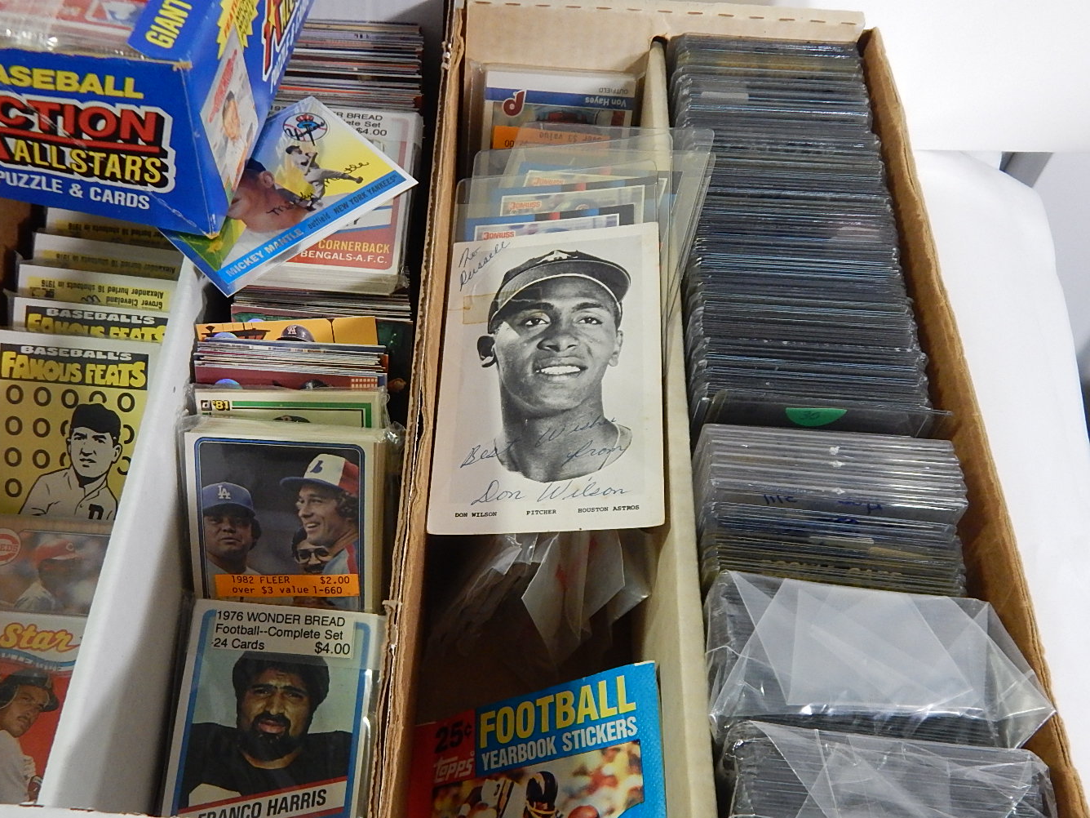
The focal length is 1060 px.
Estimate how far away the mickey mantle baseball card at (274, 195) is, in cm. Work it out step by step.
Opposite edges: (358, 131), (213, 284)
Physical span ~ 7.9 cm
Span in the image = sqrt((358 - 213)**2 + (284 - 131)**2) = 211 px
Distance from the camera = focal length * physical span / span in the image = 1060 * 7.9 / 211 = 39.7 cm
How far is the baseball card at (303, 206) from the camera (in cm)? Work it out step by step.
Opposite edges: (359, 132), (213, 284)
Physical span ~ 7.9 cm
Span in the image = sqrt((359 - 213)**2 + (284 - 132)**2) = 211 px
Distance from the camera = focal length * physical span / span in the image = 1060 * 7.9 / 211 = 39.7 cm
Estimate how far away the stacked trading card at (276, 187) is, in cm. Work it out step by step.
Opposite edges: (359, 133), (214, 285)
Physical span ~ 7.8 cm
Span in the image = sqrt((359 - 214)**2 + (285 - 133)**2) = 210 px
Distance from the camera = focal length * physical span / span in the image = 1060 * 7.8 / 210 = 39.4 cm
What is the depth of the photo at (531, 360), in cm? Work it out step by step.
Opposite edges: (546, 232), (544, 532)
Physical span ~ 10.6 cm
Span in the image = sqrt((546 - 544)**2 + (532 - 232)**2) = 300 px
Distance from the camera = focal length * physical span / span in the image = 1060 * 10.6 / 300 = 37.5 cm
